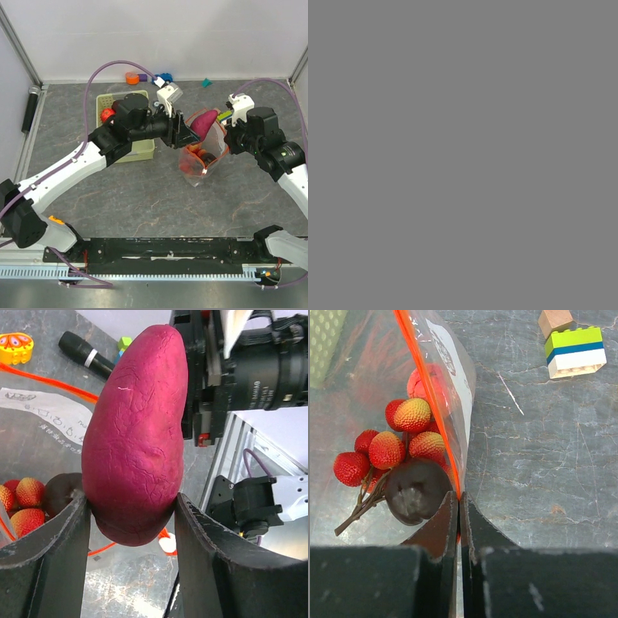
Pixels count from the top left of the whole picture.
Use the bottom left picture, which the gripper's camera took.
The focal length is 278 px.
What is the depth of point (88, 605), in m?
0.39
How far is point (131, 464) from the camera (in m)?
0.12
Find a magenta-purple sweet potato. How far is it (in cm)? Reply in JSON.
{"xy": [137, 431], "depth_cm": 11.4}
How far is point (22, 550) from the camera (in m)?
0.08
